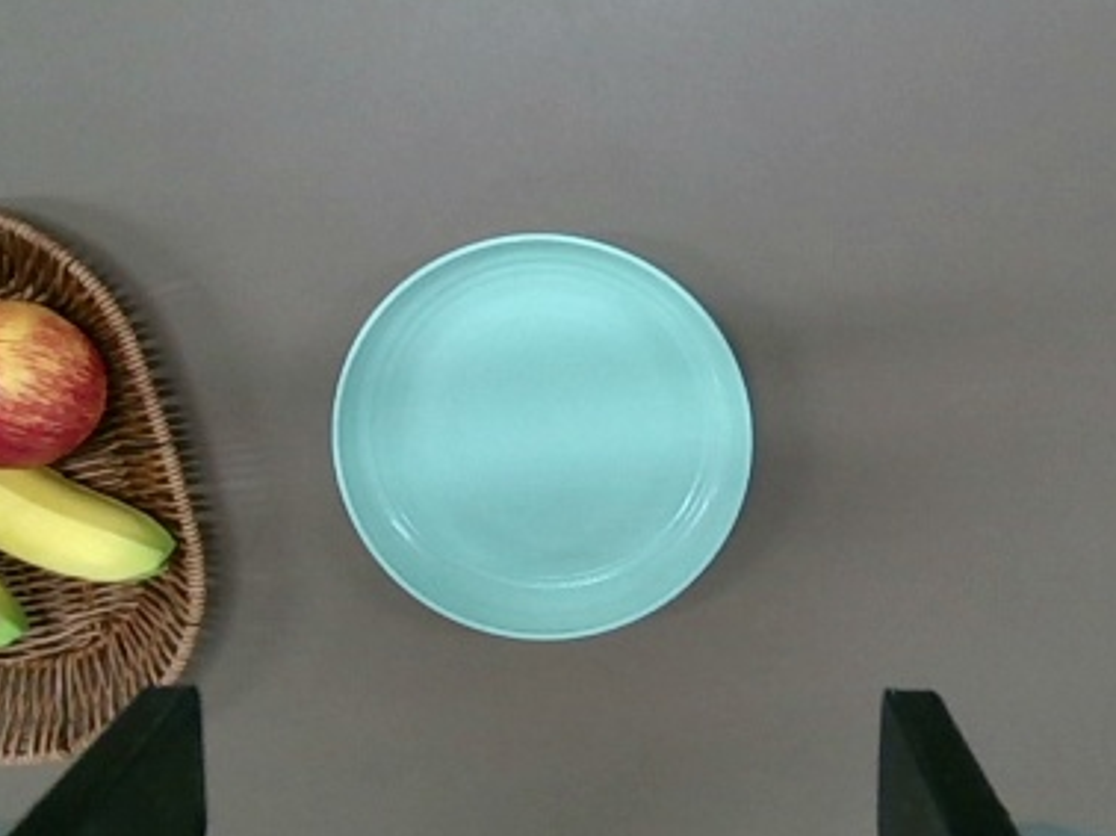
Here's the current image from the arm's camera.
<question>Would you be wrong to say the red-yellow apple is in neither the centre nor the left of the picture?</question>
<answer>yes</answer>
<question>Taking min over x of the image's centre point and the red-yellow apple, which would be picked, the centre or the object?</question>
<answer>the object</answer>
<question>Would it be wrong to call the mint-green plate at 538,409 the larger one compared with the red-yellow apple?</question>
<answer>no</answer>
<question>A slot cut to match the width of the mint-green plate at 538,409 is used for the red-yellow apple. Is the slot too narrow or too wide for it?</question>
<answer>too wide</answer>
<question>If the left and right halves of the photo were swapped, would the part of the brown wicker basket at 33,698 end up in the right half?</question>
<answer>yes</answer>
